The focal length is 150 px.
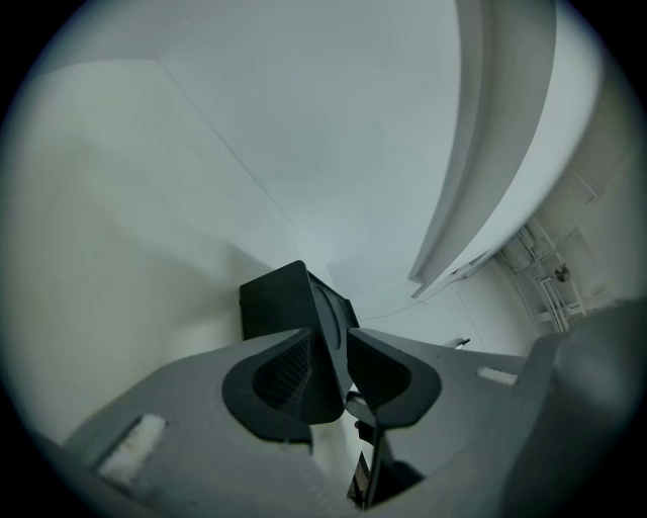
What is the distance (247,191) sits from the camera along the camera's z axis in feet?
0.79

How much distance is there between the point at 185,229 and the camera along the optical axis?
0.11 m

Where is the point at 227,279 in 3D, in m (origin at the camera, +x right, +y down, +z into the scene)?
(-0.097, 0.023, 0.139)

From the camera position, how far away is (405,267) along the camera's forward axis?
111.0 centimetres

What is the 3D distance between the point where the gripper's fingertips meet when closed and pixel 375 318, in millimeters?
2120

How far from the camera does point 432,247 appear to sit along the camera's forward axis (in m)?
0.92

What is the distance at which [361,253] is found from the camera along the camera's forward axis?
716 millimetres

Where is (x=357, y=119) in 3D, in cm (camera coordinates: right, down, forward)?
(6.5, -26.8, 23.6)

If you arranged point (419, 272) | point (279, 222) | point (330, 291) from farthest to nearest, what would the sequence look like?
point (419, 272) > point (279, 222) > point (330, 291)

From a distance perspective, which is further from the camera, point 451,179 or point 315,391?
point 451,179

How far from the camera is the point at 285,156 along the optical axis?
10.60 inches

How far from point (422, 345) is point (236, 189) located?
0.28 m

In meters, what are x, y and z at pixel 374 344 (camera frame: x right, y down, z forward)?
(0.028, 0.049, 0.076)

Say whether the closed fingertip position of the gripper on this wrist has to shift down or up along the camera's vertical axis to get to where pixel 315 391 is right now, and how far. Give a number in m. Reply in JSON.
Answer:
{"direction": "down", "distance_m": 0.043}

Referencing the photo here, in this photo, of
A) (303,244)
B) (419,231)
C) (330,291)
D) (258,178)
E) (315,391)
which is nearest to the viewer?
(315,391)

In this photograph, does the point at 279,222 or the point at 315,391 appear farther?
the point at 279,222

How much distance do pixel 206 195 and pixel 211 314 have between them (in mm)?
130

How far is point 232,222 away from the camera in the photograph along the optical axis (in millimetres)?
177

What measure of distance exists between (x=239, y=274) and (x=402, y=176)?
0.47 meters

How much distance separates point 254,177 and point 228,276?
241mm

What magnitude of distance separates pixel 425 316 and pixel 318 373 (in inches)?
91.51

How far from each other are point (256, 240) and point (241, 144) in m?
0.19

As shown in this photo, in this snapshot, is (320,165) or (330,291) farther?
(320,165)

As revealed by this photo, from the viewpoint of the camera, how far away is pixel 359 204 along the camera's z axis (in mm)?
444

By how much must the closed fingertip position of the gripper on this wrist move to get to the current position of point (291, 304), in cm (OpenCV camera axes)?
(-3.3, -1.7, 0.5)

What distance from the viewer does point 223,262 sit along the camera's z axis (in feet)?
0.47

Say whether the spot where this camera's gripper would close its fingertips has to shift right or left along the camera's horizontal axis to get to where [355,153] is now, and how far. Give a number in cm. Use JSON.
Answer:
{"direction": "right", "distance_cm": 6.2}
